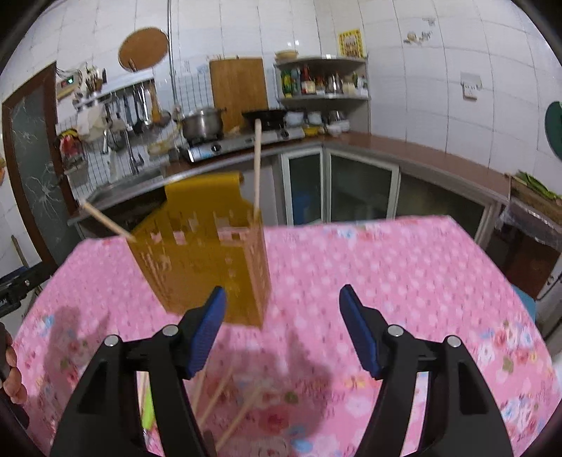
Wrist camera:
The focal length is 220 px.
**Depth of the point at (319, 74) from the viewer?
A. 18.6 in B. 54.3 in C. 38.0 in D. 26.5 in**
B

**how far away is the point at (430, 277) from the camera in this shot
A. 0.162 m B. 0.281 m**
B

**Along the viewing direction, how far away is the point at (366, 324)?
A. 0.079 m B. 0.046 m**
A

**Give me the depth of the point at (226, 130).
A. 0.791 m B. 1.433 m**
B

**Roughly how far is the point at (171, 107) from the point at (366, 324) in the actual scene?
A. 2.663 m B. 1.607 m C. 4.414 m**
B

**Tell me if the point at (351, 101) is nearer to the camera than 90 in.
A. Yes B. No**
A

